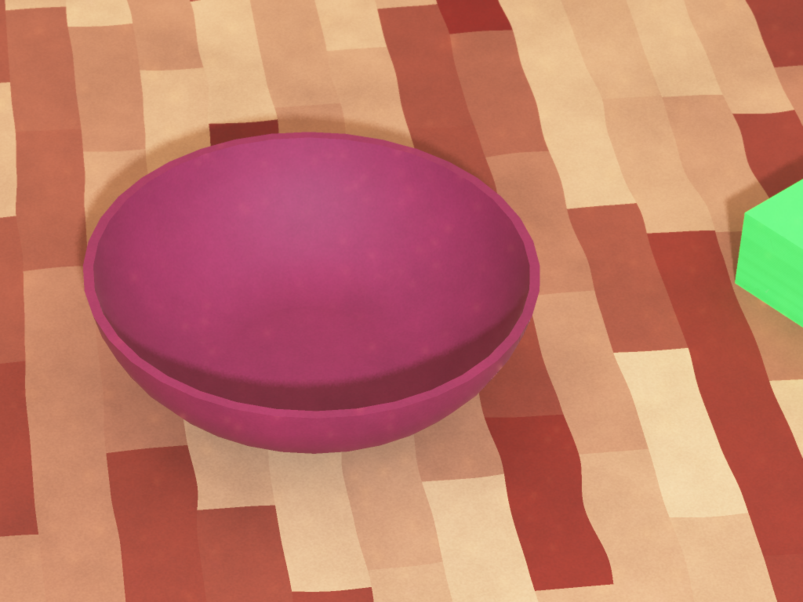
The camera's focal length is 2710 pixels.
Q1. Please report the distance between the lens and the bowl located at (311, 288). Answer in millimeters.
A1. 848 millimeters.

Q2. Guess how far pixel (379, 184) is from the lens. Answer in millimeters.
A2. 849 millimeters.

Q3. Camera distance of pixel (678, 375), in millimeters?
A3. 828 millimeters.

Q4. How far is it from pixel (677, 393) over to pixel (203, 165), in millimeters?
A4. 162 millimeters.

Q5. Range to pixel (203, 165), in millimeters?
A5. 840 millimeters.

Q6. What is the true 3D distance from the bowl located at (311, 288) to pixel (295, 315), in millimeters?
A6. 14 millimeters.

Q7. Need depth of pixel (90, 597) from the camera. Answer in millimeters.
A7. 748 millimeters.

